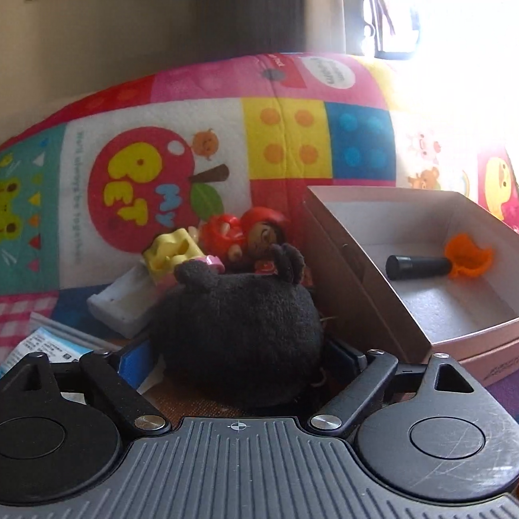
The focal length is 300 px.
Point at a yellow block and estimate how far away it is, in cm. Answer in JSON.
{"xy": [172, 249], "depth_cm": 21.0}
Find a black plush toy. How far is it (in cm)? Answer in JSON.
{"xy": [236, 327], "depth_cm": 13.1}
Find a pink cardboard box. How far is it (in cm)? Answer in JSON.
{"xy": [356, 272], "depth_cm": 17.0}
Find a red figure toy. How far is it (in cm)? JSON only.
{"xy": [256, 236], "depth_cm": 25.4}
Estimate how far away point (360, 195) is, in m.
0.268
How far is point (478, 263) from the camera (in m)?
0.233
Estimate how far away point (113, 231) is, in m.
0.275
